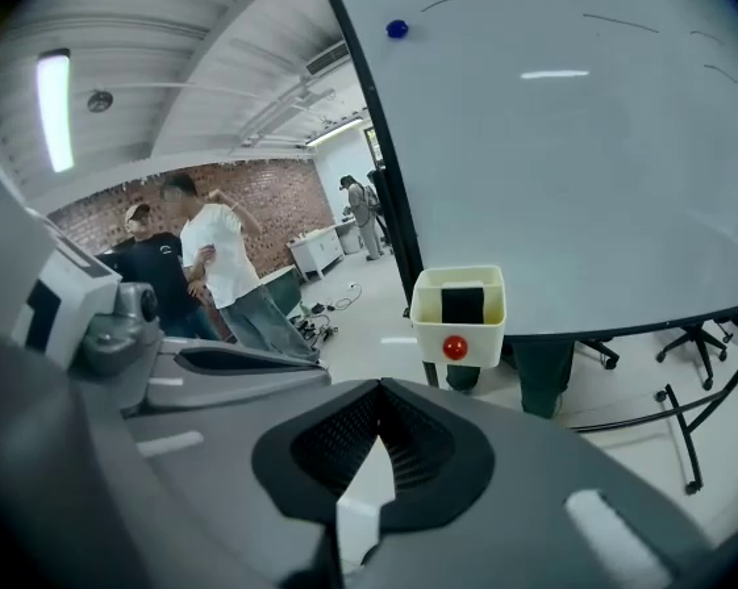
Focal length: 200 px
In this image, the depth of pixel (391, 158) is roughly 0.237 m.
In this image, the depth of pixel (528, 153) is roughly 0.158 m.
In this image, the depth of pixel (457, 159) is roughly 0.203 m.
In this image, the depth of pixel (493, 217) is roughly 0.220 m.
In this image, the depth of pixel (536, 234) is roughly 0.202 m.
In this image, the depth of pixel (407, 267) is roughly 0.312 m.
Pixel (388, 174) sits 0.250 m from the camera.
